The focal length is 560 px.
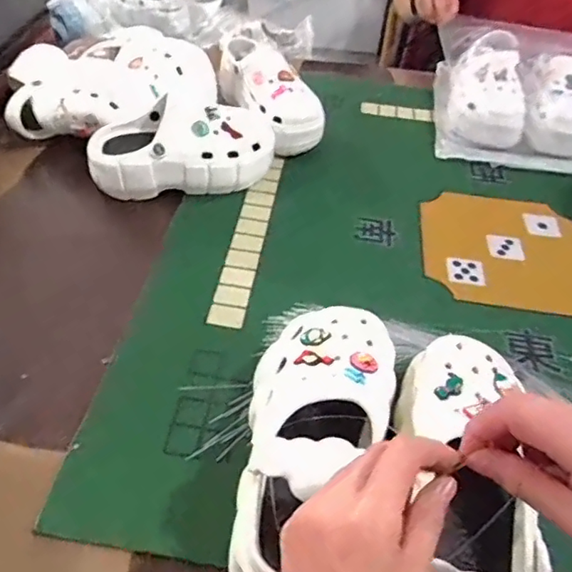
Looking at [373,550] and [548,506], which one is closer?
[373,550]

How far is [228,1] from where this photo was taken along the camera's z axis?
4.204ft

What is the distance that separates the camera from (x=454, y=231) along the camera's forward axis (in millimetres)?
753

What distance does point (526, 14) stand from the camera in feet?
3.844

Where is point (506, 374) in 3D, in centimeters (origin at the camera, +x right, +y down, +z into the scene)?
(19.1, 7.6, 49.7)

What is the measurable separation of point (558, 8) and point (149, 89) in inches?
33.01

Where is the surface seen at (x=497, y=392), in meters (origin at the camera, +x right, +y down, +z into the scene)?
(0.176, 0.088, 0.479)

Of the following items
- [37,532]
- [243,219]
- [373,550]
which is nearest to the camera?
[373,550]

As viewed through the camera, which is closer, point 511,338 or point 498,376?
point 498,376

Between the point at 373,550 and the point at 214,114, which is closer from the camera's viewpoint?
the point at 373,550

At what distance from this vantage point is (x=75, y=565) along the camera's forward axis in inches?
17.72

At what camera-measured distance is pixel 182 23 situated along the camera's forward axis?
3.914 ft

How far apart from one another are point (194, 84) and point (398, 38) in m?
0.734

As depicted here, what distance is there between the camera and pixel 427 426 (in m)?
0.454

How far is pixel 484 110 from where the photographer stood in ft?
2.850

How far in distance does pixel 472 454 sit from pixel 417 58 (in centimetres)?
118.7

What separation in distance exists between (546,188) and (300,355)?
0.548 metres

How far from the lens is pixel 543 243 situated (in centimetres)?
74.6

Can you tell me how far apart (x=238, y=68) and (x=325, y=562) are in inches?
29.52

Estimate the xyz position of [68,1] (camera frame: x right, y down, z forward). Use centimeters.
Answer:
(-47.7, -62.5, 119.4)

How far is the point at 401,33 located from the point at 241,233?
2.846ft

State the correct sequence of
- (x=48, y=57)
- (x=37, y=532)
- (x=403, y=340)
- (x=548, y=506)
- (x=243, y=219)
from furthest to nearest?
(x=48, y=57) → (x=243, y=219) → (x=403, y=340) → (x=37, y=532) → (x=548, y=506)

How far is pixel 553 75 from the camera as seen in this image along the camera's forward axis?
0.878m
